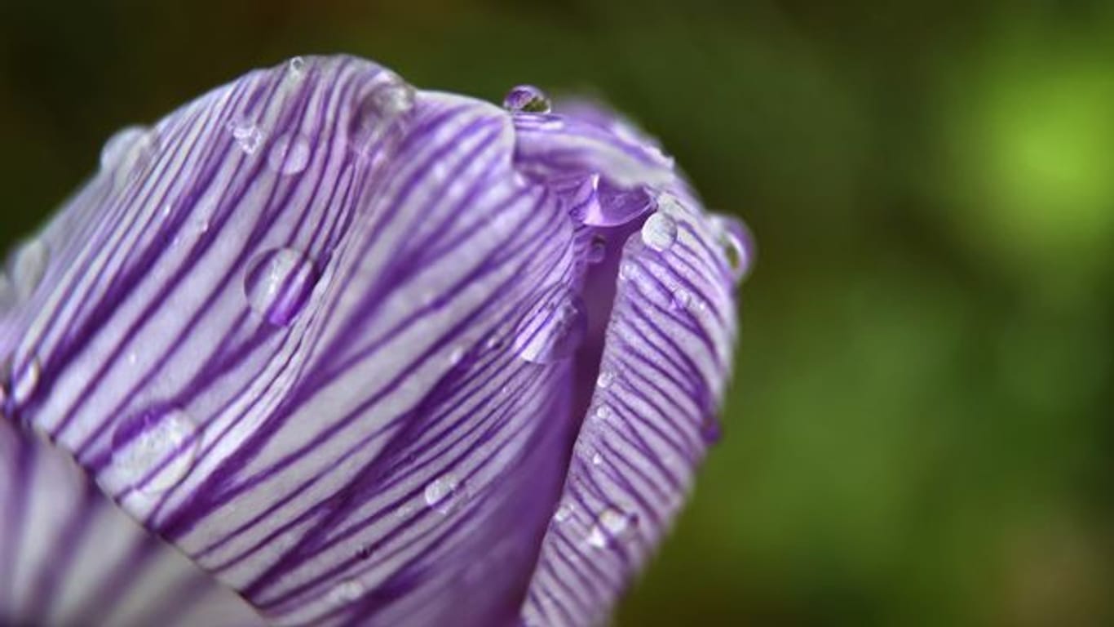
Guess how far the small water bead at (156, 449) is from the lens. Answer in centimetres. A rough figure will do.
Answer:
7
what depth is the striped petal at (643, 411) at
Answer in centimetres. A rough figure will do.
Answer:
8
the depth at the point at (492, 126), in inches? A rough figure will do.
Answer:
3
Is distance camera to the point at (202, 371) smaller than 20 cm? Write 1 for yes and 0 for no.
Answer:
1
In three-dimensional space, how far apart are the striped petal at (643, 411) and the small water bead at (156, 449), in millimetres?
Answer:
15
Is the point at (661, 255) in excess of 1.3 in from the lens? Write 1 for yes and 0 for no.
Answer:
1
